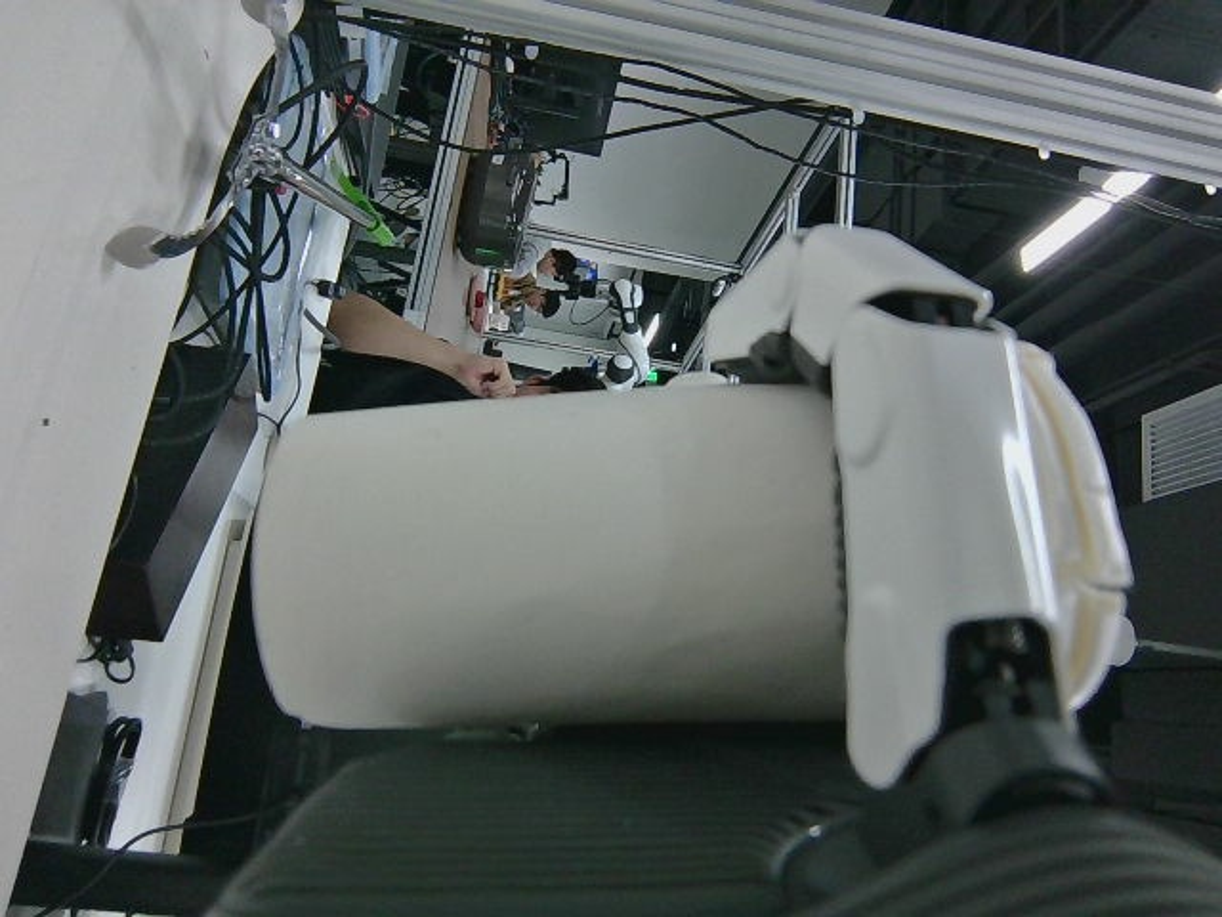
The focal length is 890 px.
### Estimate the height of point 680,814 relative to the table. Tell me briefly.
Its height is 0.236 m.

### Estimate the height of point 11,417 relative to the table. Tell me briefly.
Its height is 0.000 m.

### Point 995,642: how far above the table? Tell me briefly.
Its height is 0.260 m.

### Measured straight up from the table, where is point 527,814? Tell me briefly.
Its height is 0.220 m.

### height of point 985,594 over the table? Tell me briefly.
Its height is 0.258 m.

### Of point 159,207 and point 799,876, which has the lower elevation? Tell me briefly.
It's point 159,207.

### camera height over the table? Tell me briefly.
The camera is at 0.213 m.

